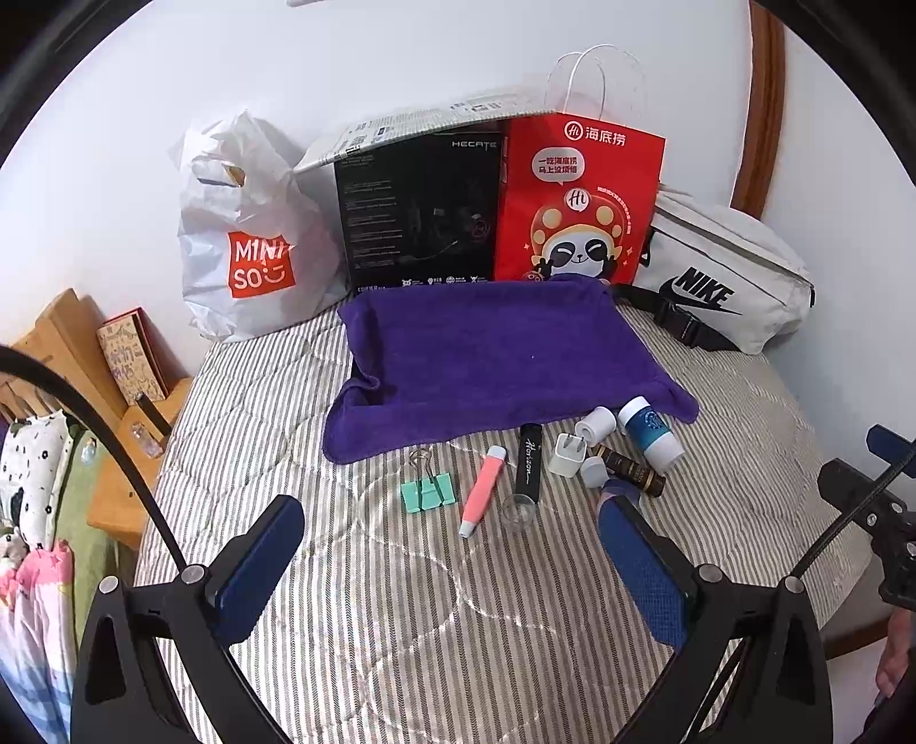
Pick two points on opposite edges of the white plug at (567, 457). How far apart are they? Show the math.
True size ≈ 3.7 cm
Opposite edges: (562, 476), (575, 436)
Size in pixels = √((575 − 562)² + (476 − 436)²) = 42 px
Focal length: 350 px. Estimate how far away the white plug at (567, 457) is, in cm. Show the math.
Distance = focal length × true size / size in pixels = 350 × 3.7 / 42 = 30.8 cm
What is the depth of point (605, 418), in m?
0.308
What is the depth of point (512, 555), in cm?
25.1
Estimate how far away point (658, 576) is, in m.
0.066
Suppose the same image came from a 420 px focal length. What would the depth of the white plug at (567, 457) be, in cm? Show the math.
Distance = focal length × true size / size in pixels = 420 × 3.7 / 42 = 37.0 cm
